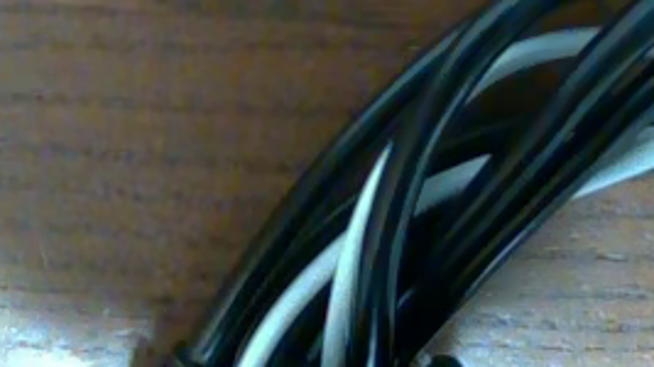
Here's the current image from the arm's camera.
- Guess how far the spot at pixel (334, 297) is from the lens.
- About 9.0 centimeters from the camera.
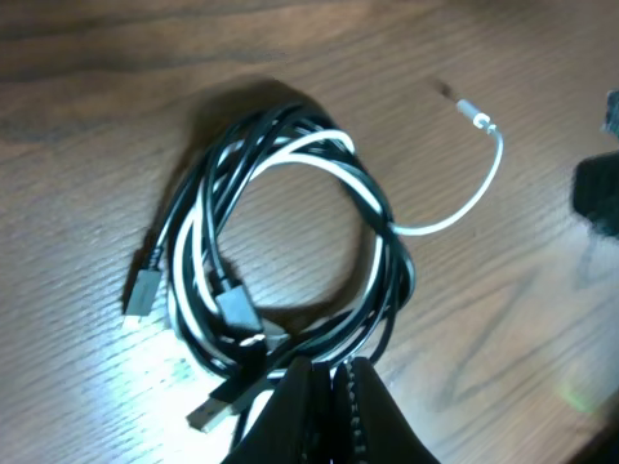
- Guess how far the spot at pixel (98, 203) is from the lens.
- About 16.9 centimeters from the camera.
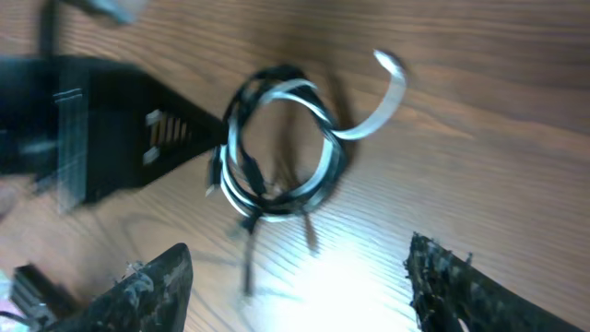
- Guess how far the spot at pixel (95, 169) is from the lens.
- About 12.6 centimeters from the camera.
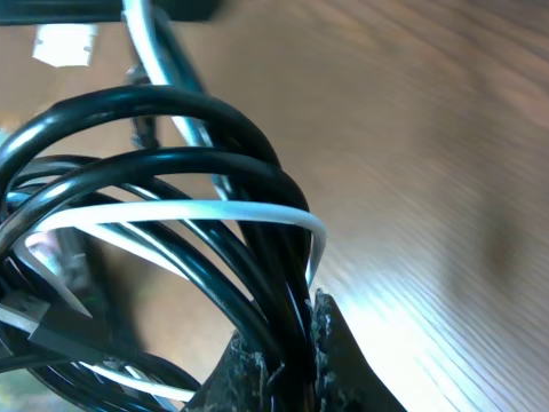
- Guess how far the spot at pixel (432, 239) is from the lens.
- About 23.7 centimeters from the camera.
